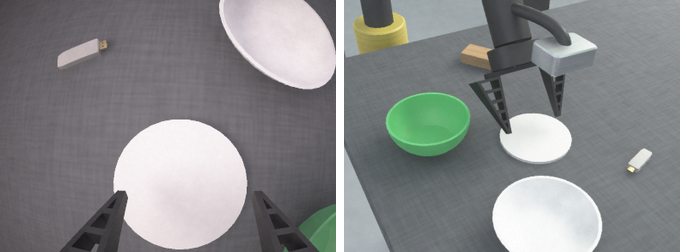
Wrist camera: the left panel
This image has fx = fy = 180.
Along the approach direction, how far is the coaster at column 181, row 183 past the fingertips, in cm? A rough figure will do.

2

